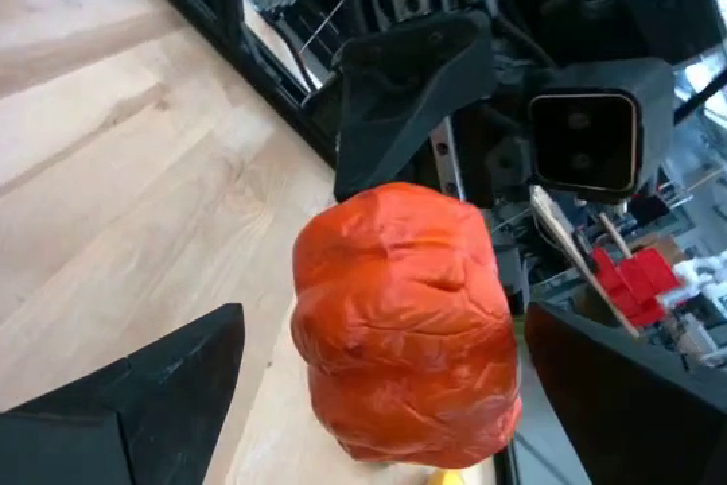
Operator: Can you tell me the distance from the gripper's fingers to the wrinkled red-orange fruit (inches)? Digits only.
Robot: 0.6
